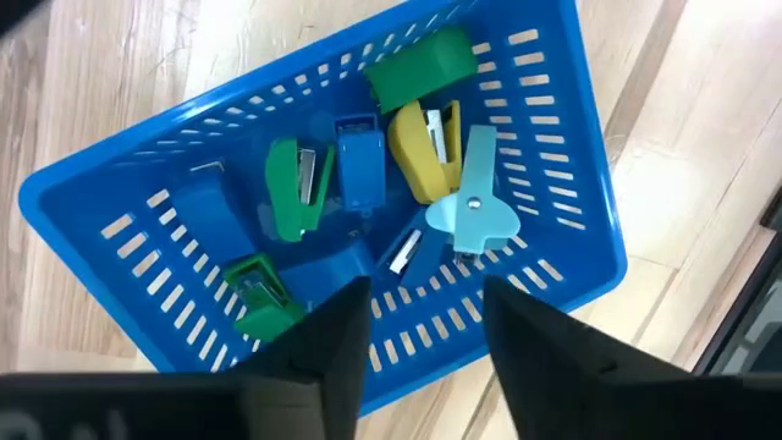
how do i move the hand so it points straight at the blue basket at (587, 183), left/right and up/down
5 cm to the right and 2 cm up.

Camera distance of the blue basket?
The blue basket sits about 13 cm away.

